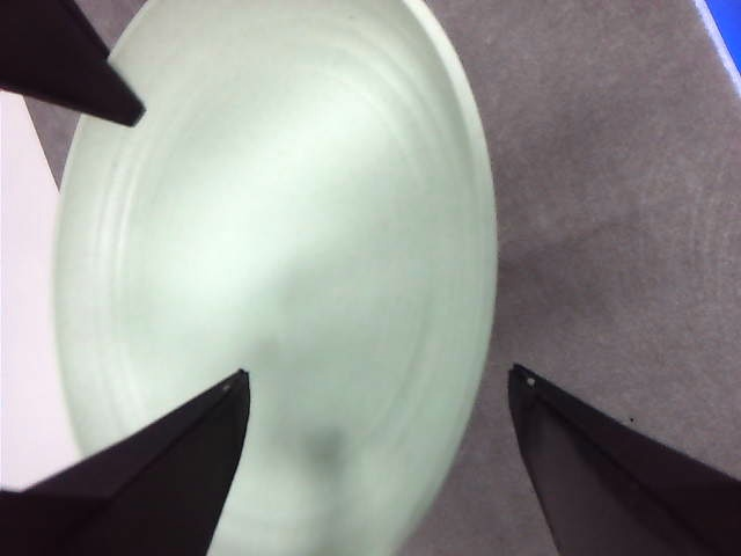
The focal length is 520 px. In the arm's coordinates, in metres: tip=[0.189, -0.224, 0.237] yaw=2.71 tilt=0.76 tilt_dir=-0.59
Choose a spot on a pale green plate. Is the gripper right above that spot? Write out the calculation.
Pale green plate: at (290, 226)
Where the gripper would land: (430, 360)
Gap right in the image ≈ -0.068 m
Gap up in the image ≈ 0.030 m
Image right, in the arm's axes = (cos(yaw), sin(yaw)) = (cos(2.71), sin(2.71)) = (-0.908, 0.418)
Image up, in the arm's axes = (-sin(yaw), cos(yaw)) = (-0.418, -0.908)
Move = gap right × image right + gap up × image up = -0.068 × (-0.908, 0.418) + 0.030 × (-0.418, -0.908) = (0.049, -0.056) m
Goal = tip + move = (0.189, -0.224) + (0.049, -0.056) = (0.238, -0.280) m
Distance to move = √(0.049² + (-0.056)²) = 0.074 m
Lined up (within 0.02 m)? 0.074 ≥ 0.02, so no
